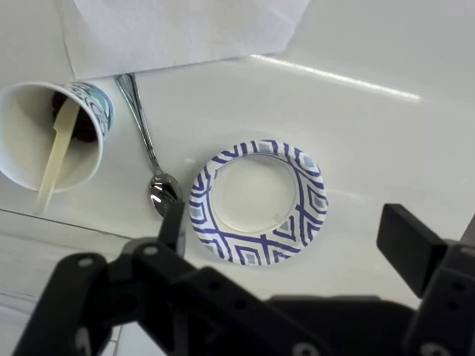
### Which lies at a shorter distance from the camera: the white paper cup or the plate?
(A) the plate
(B) the white paper cup
B

### Looking at the picture, what's the actual width of the plate?
(A) 73.5 centimetres
(B) 14.8 centimetres
(C) 43.1 centimetres
(D) 25.2 centimetres
B

